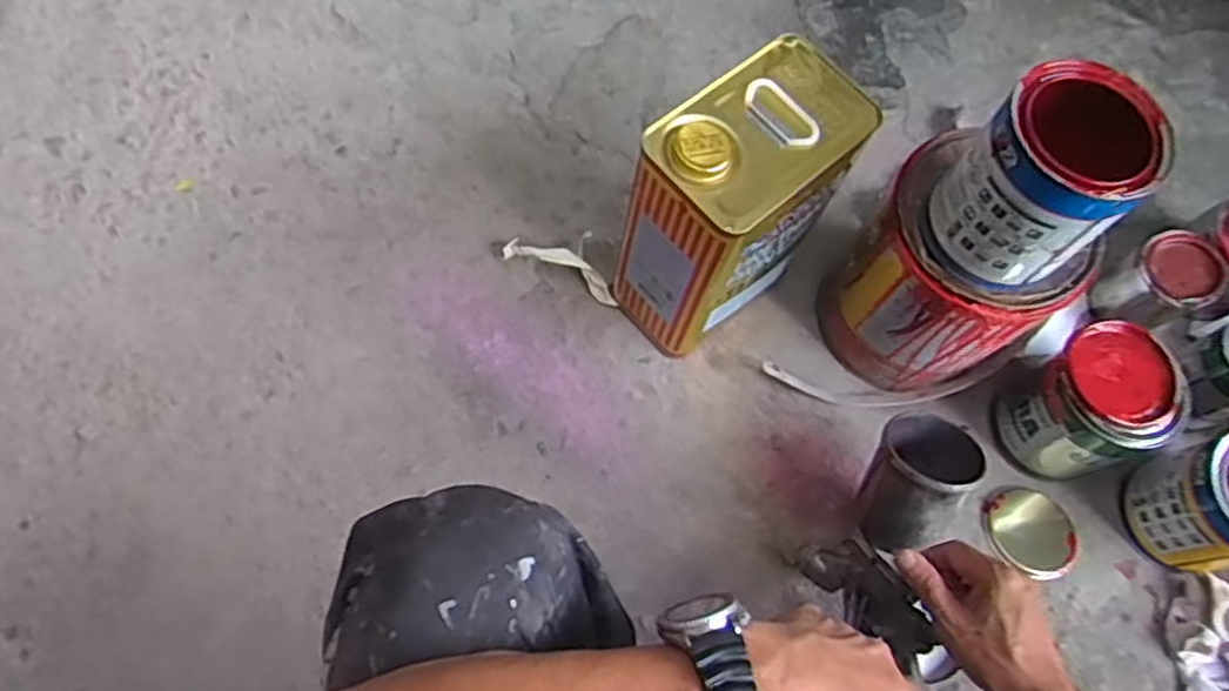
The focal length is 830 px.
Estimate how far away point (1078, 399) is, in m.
0.698
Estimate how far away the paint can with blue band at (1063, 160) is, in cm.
57.6
